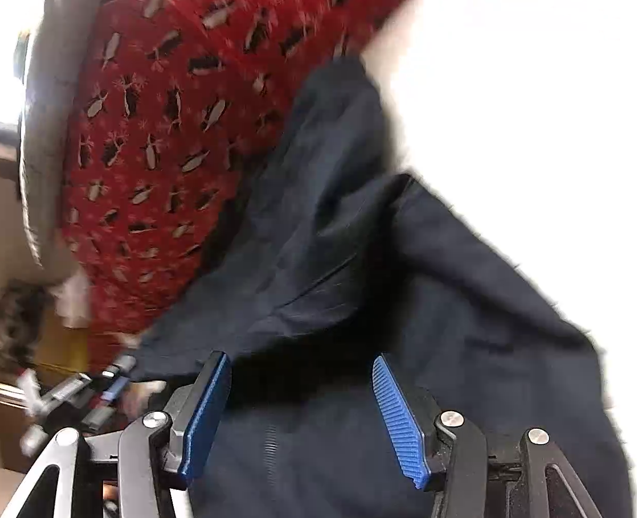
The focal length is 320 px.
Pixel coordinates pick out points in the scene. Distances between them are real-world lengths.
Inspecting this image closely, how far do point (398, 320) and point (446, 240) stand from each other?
0.164 ft

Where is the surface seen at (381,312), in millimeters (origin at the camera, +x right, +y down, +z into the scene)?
(35, 29, 173)

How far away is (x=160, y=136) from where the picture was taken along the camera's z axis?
351 mm

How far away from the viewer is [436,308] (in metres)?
0.144

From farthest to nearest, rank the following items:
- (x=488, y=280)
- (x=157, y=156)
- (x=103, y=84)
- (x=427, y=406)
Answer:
1. (x=157, y=156)
2. (x=103, y=84)
3. (x=488, y=280)
4. (x=427, y=406)

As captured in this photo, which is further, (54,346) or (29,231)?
(54,346)

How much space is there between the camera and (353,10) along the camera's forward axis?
265 millimetres

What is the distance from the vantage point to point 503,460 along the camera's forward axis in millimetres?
57

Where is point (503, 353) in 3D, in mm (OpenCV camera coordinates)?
(79, 39, 112)

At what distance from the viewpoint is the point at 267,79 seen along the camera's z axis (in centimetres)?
32.3

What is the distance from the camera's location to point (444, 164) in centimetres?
15.3

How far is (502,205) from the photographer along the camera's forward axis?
0.125m

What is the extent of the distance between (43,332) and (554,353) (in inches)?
50.11

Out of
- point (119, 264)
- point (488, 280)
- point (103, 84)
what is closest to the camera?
point (488, 280)

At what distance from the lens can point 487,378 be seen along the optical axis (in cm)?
11.5

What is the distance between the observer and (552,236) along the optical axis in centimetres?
10.4

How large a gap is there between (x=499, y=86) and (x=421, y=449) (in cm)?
16.7

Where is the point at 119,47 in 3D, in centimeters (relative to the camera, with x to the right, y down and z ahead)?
(-21.6, -24.4, 24.2)

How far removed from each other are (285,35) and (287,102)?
0.291 feet

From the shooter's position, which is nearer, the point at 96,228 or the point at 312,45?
the point at 312,45

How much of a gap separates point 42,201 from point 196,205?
10.45 inches

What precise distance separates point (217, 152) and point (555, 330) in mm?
410

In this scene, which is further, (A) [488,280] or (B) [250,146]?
(B) [250,146]
